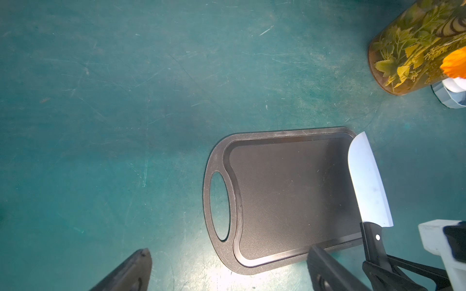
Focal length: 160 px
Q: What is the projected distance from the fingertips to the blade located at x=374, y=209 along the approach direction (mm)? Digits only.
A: 130
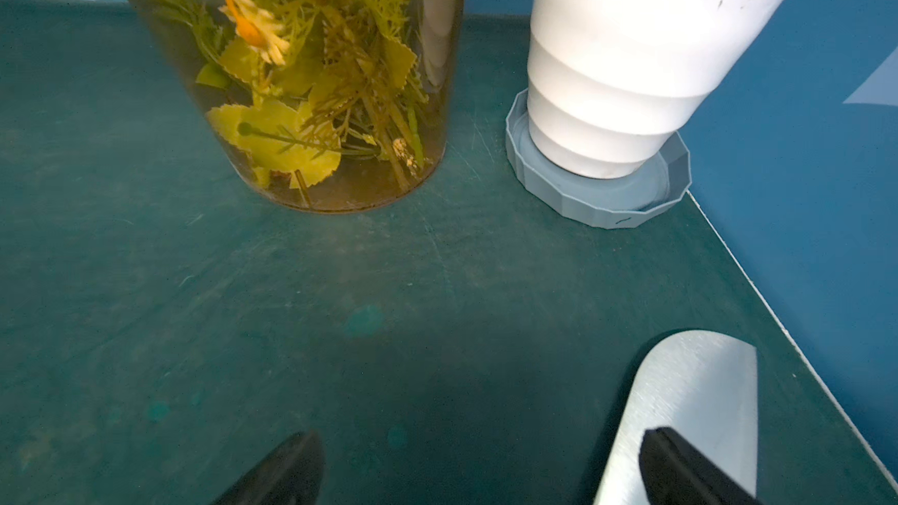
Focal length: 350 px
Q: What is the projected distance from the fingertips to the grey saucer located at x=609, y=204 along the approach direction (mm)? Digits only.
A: 178
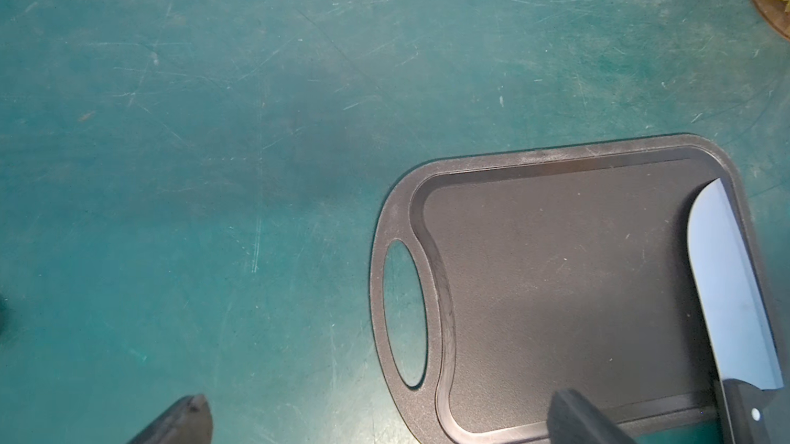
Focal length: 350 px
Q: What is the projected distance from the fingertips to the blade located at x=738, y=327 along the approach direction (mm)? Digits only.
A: 135
